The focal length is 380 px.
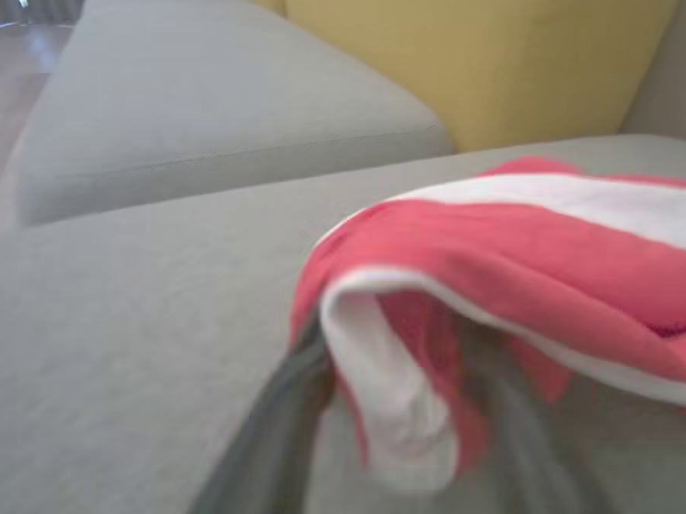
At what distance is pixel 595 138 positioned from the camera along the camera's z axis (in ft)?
1.555

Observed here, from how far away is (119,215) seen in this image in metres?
0.289

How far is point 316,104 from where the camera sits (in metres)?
0.530

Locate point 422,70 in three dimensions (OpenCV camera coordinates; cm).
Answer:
(14.1, -32.9, 65.2)

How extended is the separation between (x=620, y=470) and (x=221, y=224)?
0.264 m

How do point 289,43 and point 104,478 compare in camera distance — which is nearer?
point 104,478

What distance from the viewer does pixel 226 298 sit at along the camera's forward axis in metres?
0.211

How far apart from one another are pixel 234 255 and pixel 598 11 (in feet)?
1.804

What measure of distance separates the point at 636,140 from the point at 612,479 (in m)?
0.519

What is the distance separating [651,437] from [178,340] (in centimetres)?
22.1

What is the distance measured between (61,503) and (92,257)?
0.494 ft

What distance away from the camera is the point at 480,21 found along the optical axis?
0.508m

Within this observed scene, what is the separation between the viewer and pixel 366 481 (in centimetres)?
13.5

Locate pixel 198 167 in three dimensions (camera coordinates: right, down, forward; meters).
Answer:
(-0.159, -0.100, 0.446)

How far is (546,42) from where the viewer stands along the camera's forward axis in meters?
0.458

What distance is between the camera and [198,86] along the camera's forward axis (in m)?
0.539

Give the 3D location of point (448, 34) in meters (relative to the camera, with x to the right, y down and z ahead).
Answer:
(0.164, -0.349, 0.571)

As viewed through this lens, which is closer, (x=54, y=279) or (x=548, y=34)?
(x=54, y=279)

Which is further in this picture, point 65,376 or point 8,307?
point 8,307

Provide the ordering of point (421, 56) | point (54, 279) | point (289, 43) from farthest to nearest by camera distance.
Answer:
point (289, 43), point (421, 56), point (54, 279)

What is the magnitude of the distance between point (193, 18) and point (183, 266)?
944 millimetres

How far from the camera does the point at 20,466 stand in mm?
146

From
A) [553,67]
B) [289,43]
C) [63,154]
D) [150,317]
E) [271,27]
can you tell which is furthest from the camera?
[271,27]
